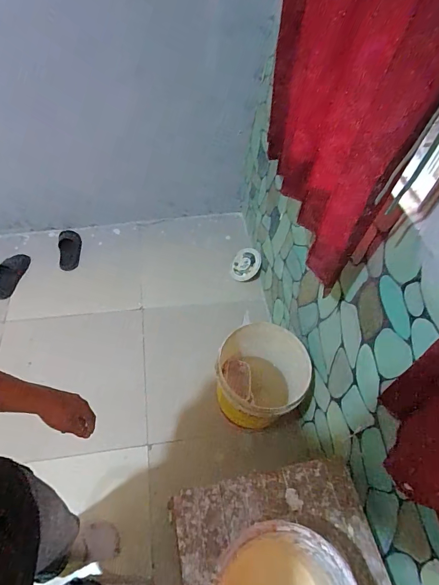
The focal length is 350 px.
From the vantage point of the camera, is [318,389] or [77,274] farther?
[77,274]

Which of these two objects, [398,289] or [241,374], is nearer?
[398,289]

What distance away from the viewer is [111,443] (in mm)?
1352

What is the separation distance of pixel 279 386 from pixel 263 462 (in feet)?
1.029

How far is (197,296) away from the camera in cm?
176.4

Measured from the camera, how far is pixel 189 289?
1.847 meters

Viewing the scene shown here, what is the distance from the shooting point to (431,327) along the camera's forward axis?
0.653 metres

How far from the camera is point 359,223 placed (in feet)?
2.138

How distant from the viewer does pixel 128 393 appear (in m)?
1.506

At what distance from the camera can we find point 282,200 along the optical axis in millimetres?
1407

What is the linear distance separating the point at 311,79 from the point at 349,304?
553 millimetres

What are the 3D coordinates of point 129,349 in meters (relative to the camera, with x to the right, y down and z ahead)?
(-0.411, 0.262, 1.610)

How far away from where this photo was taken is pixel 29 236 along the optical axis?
6.246ft

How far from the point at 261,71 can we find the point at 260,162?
0.385 metres

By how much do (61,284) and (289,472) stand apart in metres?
1.454

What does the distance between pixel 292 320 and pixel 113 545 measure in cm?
98.8

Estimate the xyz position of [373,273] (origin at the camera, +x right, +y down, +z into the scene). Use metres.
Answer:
(0.363, -0.045, 0.829)

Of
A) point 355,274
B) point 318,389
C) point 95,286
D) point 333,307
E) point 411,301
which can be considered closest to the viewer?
point 411,301

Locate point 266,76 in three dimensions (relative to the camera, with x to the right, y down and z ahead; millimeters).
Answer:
(186, -858, 1401)

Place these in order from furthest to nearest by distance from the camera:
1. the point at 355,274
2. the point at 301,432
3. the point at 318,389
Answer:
the point at 301,432 → the point at 318,389 → the point at 355,274

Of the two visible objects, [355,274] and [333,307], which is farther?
[333,307]

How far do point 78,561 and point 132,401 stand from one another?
542 millimetres

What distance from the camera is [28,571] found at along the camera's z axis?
384 mm
